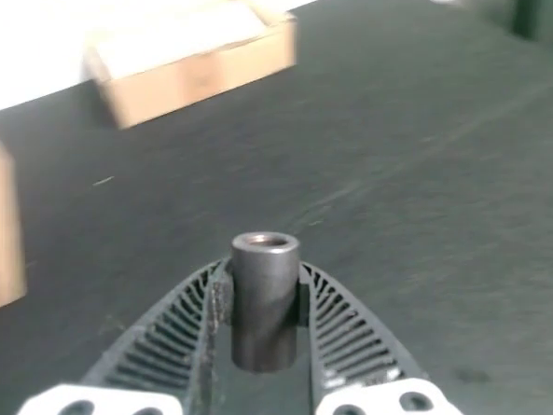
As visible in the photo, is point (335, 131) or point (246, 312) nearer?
point (246, 312)

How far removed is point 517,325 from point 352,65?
310 millimetres

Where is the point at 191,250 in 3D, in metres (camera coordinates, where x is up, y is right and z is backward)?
(-0.032, -0.063, -0.312)

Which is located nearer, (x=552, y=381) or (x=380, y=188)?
(x=552, y=381)

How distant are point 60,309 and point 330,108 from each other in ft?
0.94

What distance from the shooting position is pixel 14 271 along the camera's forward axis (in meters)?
0.30

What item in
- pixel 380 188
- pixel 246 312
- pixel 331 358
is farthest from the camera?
pixel 380 188

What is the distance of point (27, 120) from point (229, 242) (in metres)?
0.27

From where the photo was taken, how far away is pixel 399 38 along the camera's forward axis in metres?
0.48

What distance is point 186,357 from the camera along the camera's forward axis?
3.53 inches

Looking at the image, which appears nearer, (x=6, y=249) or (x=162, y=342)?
(x=162, y=342)

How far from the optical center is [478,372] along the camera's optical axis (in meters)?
0.24

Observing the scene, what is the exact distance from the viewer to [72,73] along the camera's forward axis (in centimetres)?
46.5

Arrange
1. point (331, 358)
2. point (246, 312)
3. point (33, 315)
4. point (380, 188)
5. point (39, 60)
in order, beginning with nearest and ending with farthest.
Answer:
point (331, 358)
point (246, 312)
point (33, 315)
point (380, 188)
point (39, 60)

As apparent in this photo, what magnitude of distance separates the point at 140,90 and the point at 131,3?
0.13 m

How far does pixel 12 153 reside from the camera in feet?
1.32

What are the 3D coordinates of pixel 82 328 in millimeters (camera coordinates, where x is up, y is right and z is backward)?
(-79, -126, -280)

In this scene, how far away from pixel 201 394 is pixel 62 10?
1.506ft

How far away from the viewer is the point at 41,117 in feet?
1.43

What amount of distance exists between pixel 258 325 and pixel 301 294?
0.60 inches

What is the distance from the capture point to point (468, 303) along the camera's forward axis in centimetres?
26.6

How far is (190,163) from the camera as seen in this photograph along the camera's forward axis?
373 millimetres

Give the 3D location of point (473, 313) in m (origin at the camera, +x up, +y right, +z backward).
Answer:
(-0.067, 0.124, -0.261)
